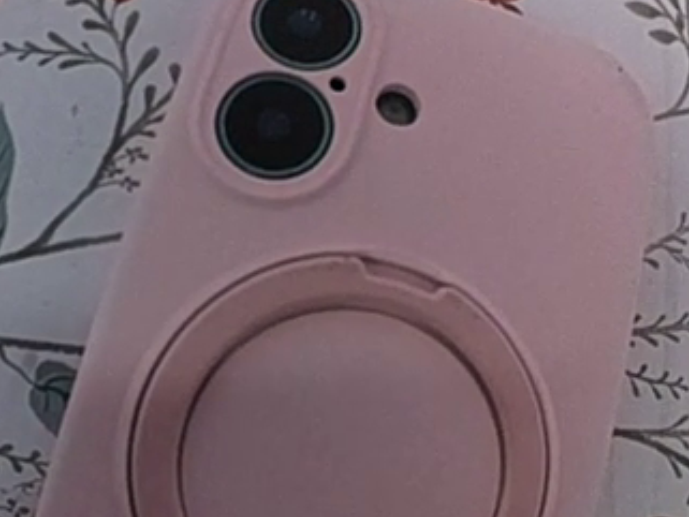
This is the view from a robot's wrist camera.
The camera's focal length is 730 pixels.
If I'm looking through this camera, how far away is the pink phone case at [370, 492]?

92mm or so.

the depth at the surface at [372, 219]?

Around 101mm.

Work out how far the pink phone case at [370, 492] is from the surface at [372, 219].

Roughly 37mm.

